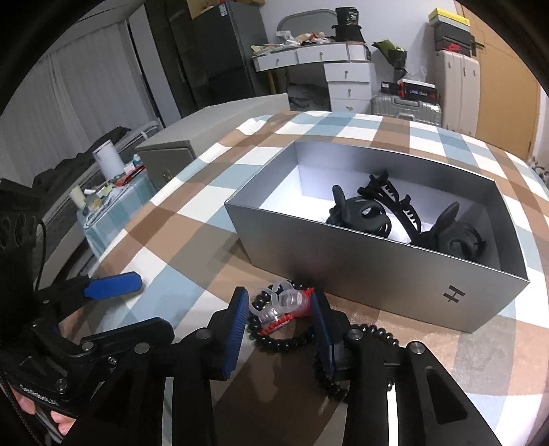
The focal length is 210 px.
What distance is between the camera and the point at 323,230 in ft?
0.325

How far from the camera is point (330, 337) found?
0.076 m

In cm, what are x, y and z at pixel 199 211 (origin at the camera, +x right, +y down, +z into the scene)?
(-9.8, -3.2, 24.3)

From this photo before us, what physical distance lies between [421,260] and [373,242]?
0.024 metres

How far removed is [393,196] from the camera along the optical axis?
0.464 feet

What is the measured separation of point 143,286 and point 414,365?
0.732 feet

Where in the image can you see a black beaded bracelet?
(274, 342)

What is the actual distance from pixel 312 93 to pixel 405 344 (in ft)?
6.492

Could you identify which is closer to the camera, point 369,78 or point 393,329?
point 393,329

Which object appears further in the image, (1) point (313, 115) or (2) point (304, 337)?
(1) point (313, 115)

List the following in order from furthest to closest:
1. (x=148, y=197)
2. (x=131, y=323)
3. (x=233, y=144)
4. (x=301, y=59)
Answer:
(x=301, y=59)
(x=148, y=197)
(x=233, y=144)
(x=131, y=323)

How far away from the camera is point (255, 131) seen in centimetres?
41.8

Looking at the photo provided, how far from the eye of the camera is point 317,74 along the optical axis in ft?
4.967

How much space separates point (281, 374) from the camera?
108 millimetres

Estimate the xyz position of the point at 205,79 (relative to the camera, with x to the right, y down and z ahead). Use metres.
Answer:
(-0.793, -1.668, 1.651)

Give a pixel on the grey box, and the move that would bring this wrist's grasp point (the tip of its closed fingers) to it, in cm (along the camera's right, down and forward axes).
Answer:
[377,274], offset (4.9, -1.8, -2.8)

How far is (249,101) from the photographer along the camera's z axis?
0.530m

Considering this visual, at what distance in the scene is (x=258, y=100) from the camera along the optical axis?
51.1cm

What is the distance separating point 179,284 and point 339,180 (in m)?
0.171
